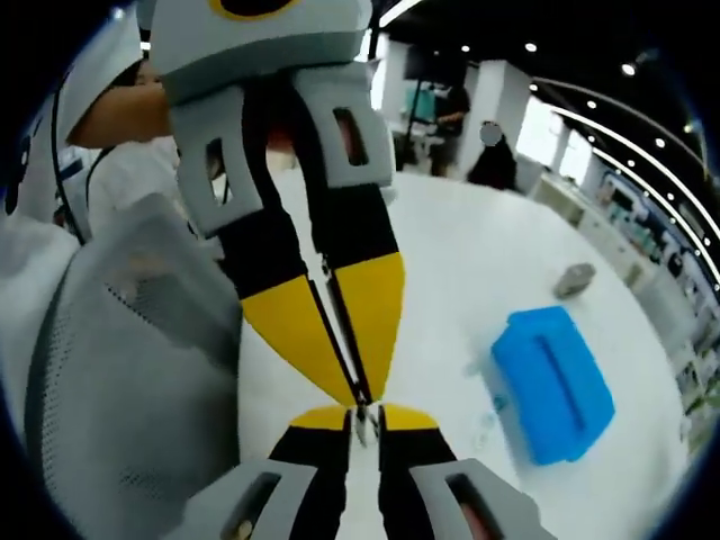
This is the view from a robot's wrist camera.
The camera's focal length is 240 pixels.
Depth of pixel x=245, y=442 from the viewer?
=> 14.2 centimeters
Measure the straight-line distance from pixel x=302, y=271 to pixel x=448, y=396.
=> 19.5 centimeters
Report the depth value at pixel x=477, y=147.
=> 291.1 centimeters
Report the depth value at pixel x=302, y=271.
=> 6.4 centimeters
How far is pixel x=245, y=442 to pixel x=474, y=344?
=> 24.6 centimeters
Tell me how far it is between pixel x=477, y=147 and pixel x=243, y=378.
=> 397.3 centimeters
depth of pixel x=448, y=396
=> 19.5 centimeters
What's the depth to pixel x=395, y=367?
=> 21.3 centimeters
